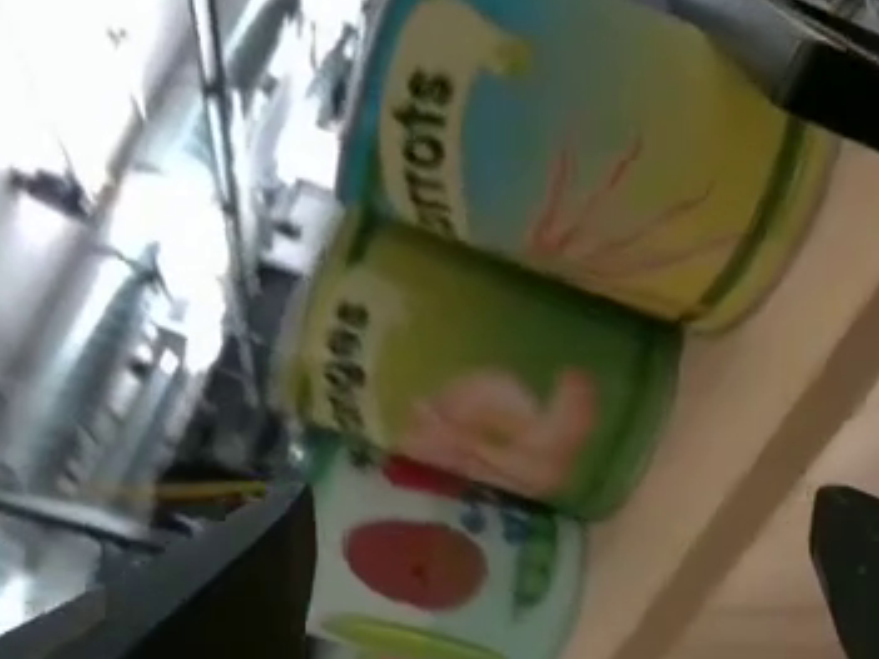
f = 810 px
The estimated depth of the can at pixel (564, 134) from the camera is 166 mm.
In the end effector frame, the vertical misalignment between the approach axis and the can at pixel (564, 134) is 44 mm up.
